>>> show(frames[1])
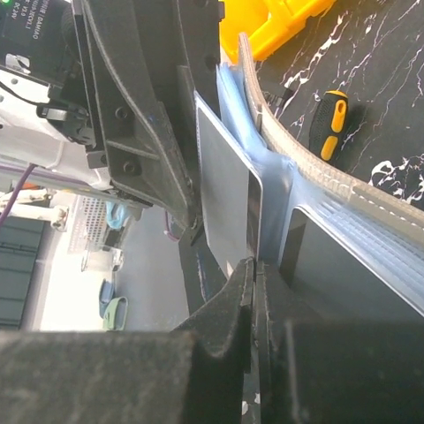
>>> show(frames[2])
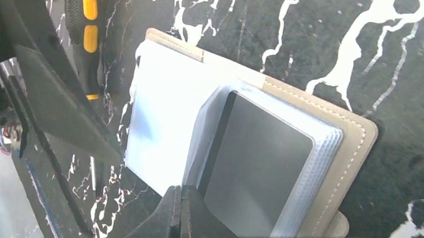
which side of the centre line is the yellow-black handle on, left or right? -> left
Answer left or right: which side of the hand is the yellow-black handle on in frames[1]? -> right
